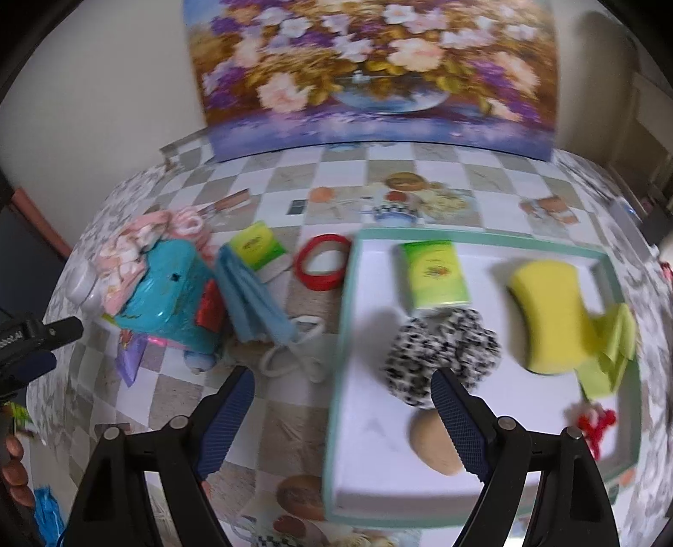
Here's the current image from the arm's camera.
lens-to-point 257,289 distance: 19.4 cm
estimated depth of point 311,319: 22.1 cm
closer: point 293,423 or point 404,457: Point 404,457
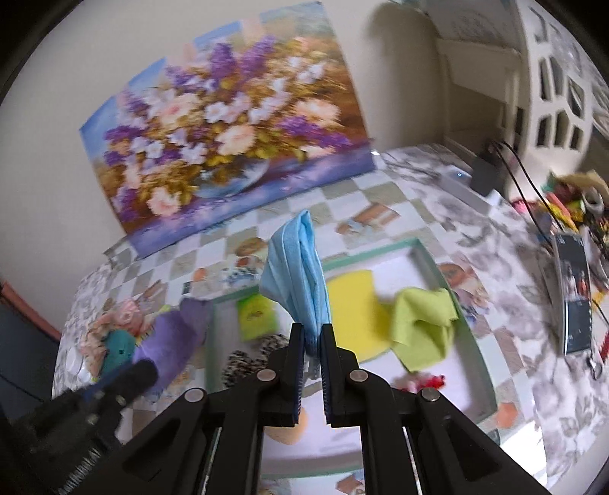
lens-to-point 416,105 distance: 41.5 cm
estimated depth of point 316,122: 37.0 cm
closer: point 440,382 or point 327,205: Point 440,382
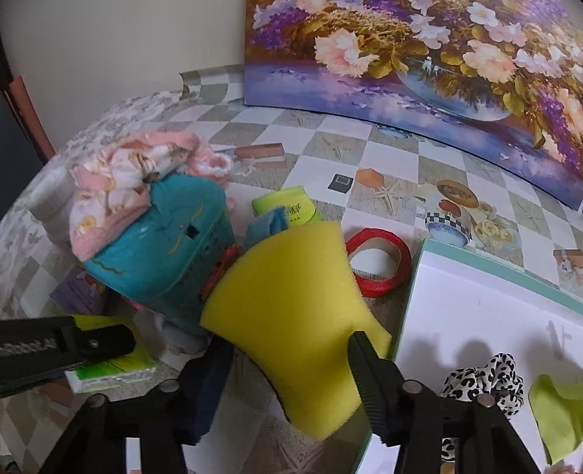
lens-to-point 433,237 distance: 21.4 cm
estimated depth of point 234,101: 41.4 cm
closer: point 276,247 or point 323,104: Point 276,247
